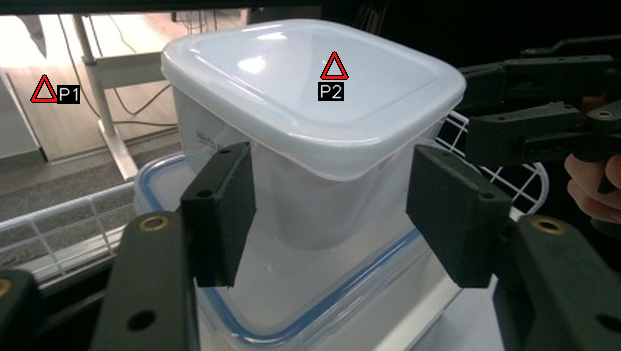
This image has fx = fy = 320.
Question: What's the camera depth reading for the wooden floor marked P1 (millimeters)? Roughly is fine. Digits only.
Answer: 1737

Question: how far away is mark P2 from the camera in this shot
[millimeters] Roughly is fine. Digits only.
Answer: 169

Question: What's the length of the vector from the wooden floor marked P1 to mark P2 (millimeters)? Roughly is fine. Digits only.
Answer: 2196

